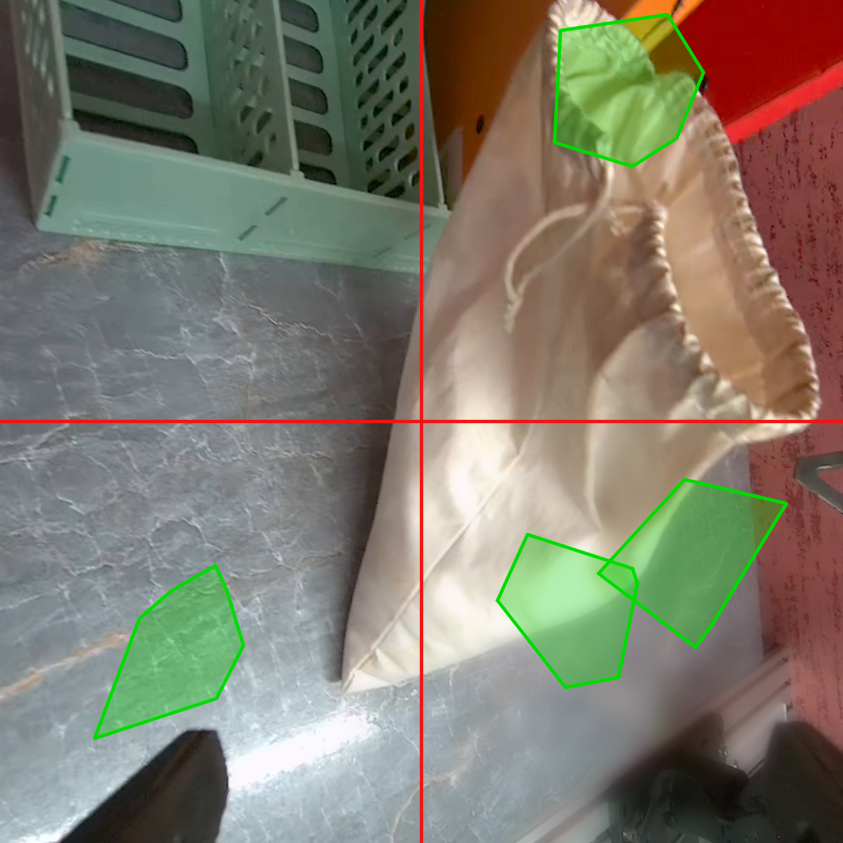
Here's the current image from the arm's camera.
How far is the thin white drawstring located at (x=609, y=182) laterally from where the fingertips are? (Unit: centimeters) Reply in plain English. Taken left-right from the claw, the thin white drawstring located at (x=609, y=182) is located 2.9 centimeters to the right.
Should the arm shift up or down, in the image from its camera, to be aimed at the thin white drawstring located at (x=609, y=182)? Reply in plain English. Judging by the wrist camera, the tool tip reaches alignment with the thin white drawstring located at (x=609, y=182) by moving up.
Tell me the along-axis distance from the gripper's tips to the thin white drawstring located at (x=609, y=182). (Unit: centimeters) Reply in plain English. Along the gripper's pointing direction, the thin white drawstring located at (x=609, y=182) lies ahead of the fingertips by 9.2 centimeters.
